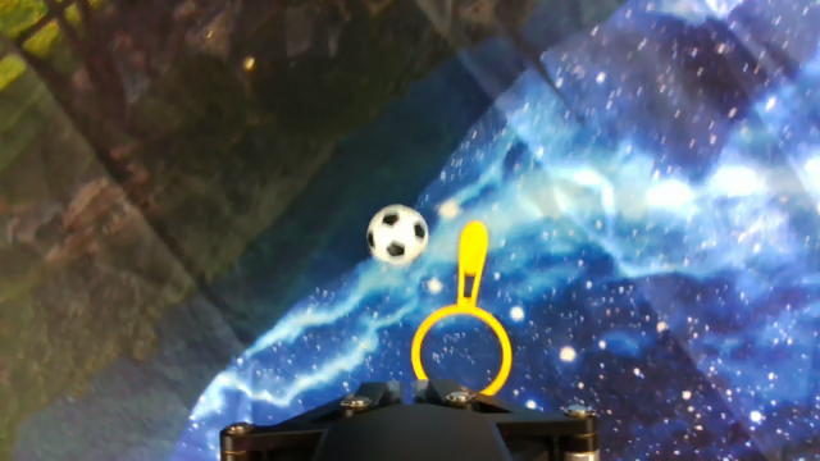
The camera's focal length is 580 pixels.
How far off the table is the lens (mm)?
354

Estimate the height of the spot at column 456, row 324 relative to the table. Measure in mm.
0

